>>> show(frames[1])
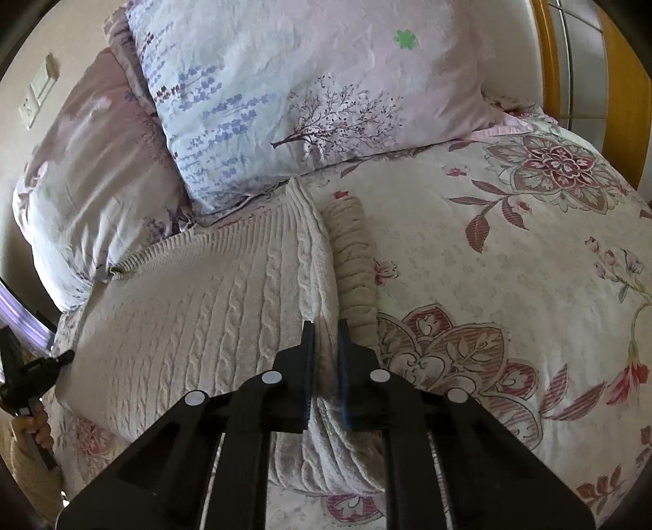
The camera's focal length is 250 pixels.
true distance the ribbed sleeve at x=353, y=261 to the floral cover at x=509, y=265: 10.9 cm
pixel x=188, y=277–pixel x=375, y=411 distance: 21.8 cm
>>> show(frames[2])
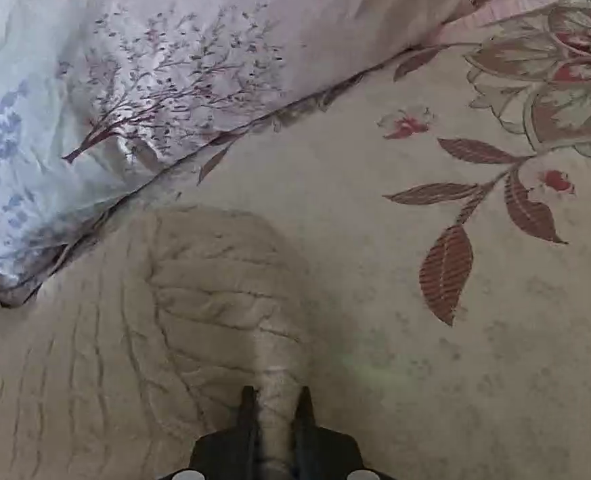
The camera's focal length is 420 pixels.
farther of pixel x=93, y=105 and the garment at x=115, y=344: Pixel x=93, y=105
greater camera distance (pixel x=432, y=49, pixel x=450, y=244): Pixel x=432, y=49
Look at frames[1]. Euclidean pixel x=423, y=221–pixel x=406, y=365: 11.4 cm
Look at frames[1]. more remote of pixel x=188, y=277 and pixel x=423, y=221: Pixel x=188, y=277
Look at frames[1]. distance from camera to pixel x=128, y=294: 24.3 cm
